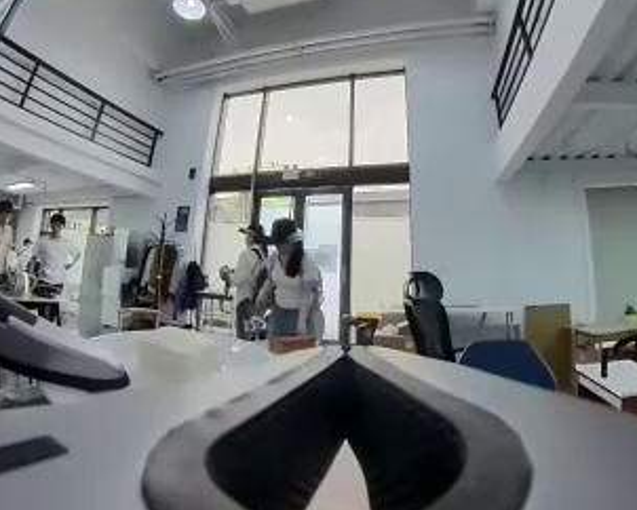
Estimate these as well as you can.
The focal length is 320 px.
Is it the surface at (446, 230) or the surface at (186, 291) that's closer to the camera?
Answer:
That would be the surface at (446, 230).
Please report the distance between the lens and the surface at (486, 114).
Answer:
It's 360 centimeters away.
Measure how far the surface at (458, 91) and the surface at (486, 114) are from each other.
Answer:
Around 52 centimeters, point to point.
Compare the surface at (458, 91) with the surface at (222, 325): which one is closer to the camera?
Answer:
It looks like the surface at (458, 91) is nearer.
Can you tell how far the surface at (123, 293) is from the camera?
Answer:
Its depth is about 479 centimeters.
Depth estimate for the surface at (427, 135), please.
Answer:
That's 390 centimeters.
